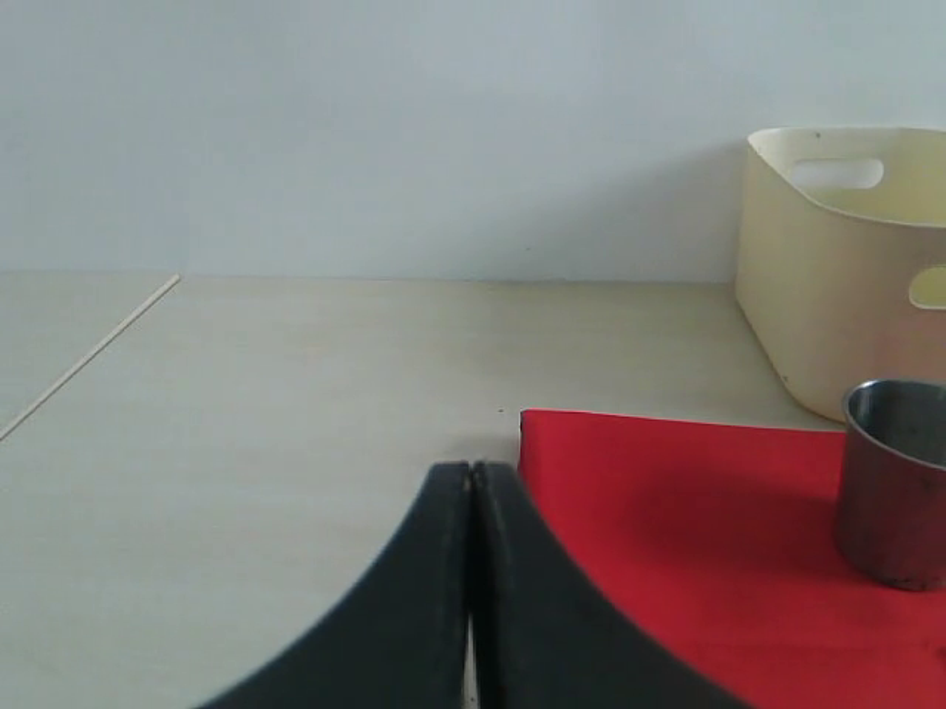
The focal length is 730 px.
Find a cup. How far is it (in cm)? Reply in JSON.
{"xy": [897, 482], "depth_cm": 32.9}
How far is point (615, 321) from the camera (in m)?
0.629
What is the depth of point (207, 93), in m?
0.651
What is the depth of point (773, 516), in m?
0.399
